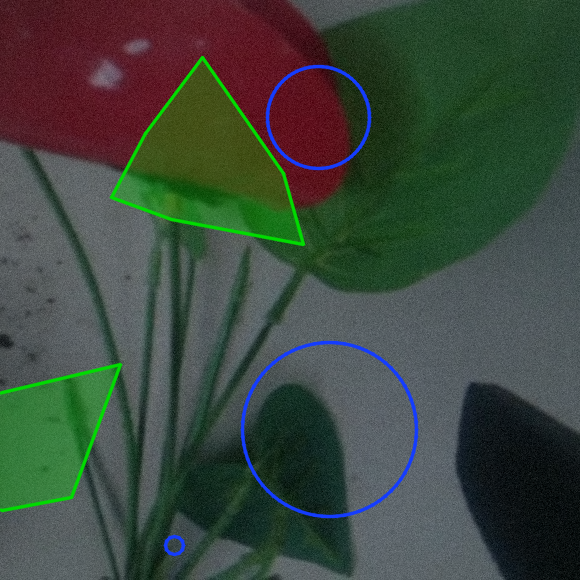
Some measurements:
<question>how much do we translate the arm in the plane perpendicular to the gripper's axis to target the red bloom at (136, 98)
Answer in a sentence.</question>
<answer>The sideways and vertical offset from the gripper's axis to the red bloom at (136, 98) is 0.6 inches left and 2.5 inches up.</answer>
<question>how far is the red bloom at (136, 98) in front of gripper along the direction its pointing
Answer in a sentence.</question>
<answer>Only counting the approach direction, the red bloom at (136, 98) is forward of the fingertip plane by 0.3 inches.</answer>
